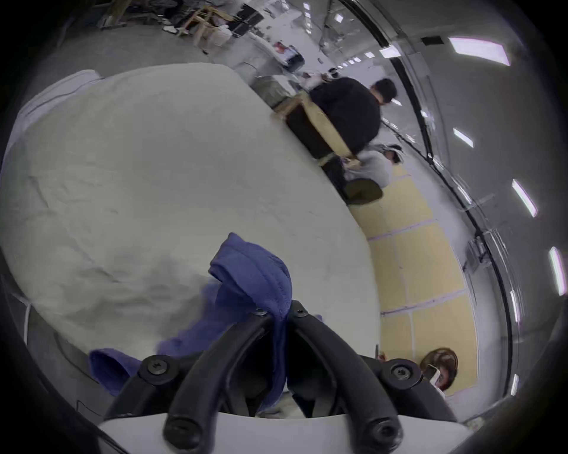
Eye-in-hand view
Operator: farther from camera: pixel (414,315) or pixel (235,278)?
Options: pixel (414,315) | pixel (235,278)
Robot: pixel (414,315)
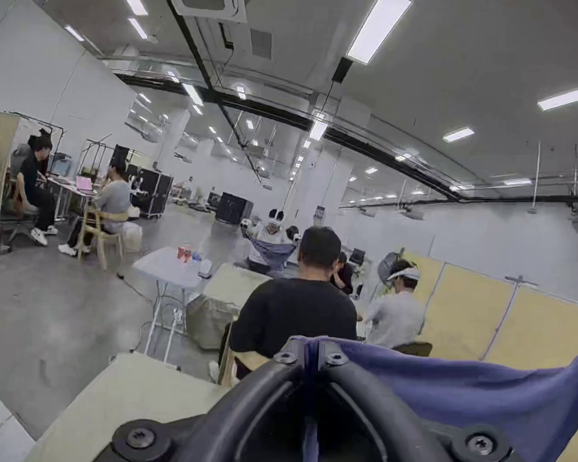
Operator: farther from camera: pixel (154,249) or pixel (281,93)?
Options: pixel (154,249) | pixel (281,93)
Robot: pixel (281,93)
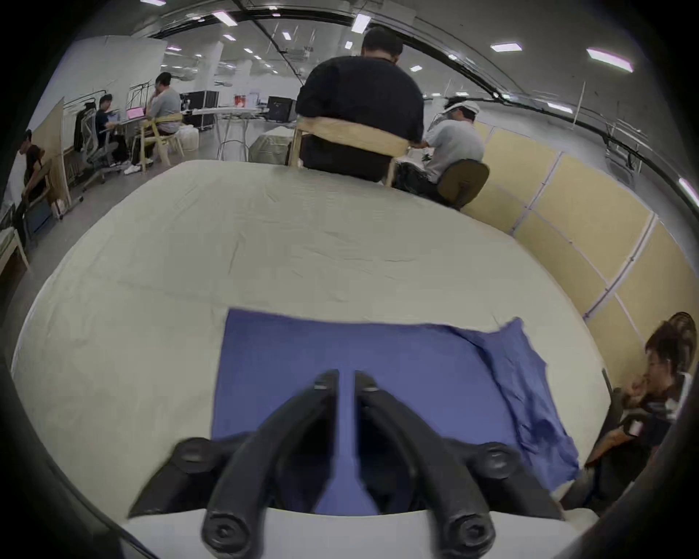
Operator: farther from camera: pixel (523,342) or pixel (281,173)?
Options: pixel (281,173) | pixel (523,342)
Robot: pixel (281,173)
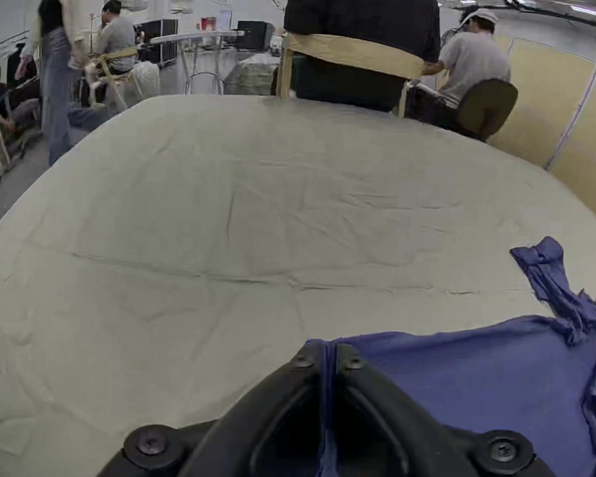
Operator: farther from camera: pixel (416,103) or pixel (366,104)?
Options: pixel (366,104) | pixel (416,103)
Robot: pixel (416,103)
